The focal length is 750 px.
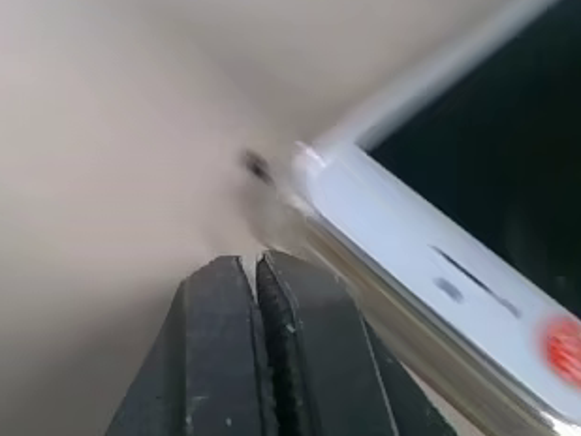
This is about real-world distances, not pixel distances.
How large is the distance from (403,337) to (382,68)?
5.7cm

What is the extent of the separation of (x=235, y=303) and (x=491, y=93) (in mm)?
79

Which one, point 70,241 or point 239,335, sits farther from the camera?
point 70,241

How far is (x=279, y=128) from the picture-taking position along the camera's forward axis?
127 millimetres

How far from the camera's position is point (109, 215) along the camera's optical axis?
11.0 centimetres

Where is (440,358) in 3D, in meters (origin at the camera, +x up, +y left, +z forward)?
(-0.020, -0.021, 0.107)

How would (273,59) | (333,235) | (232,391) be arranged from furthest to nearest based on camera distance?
(273,59) → (333,235) → (232,391)

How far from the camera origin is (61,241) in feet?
0.339

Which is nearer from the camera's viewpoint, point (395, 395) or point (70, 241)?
point (395, 395)

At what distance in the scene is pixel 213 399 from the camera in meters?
0.063

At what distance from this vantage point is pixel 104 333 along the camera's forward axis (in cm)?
9.5

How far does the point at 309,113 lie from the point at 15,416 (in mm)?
73

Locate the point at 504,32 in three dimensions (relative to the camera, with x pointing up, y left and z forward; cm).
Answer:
(3.6, -4.1, 15.3)

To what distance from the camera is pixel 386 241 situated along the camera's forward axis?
11.0 cm

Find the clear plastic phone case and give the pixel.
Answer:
[519,433]

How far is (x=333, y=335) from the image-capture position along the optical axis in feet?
0.245

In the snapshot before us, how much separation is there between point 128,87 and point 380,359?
0.244 feet

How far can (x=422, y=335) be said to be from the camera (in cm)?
10.8
